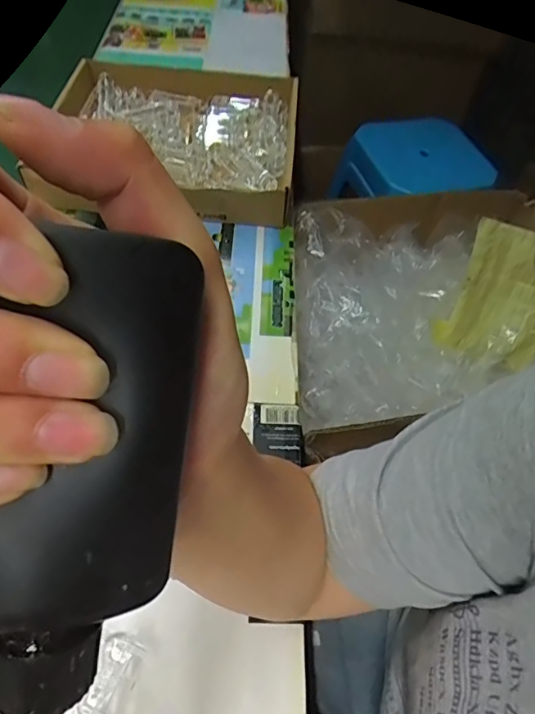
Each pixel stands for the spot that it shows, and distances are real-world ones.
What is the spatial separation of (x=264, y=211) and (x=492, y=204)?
16.35 inches

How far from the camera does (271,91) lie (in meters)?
0.72

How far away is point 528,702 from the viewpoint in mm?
220

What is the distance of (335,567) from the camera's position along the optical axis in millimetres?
287

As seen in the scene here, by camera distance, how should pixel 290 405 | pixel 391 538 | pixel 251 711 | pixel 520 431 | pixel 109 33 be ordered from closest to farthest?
pixel 520 431 → pixel 391 538 → pixel 251 711 → pixel 290 405 → pixel 109 33

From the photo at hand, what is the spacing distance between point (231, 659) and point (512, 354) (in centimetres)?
60.6

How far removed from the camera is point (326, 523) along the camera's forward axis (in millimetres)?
288

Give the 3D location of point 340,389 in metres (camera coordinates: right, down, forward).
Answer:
(0.115, 0.051, 0.755)

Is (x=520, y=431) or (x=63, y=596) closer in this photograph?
(x=63, y=596)

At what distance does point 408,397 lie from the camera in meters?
0.64

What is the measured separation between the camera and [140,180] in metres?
0.11

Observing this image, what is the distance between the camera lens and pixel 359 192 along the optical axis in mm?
1285

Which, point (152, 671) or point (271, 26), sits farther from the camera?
point (271, 26)

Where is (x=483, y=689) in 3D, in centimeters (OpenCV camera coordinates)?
(11.0, 16.9, 24.6)

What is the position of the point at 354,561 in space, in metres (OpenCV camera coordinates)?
(0.050, 0.117, 0.277)

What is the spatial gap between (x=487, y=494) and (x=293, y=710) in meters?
0.21

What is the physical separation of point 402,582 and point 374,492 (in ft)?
0.17

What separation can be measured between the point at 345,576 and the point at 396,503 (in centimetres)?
6.1

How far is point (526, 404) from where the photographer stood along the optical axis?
227 millimetres

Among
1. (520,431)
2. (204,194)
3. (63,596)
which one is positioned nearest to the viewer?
(63,596)

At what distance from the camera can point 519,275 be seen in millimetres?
706

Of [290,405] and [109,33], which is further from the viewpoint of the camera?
[109,33]
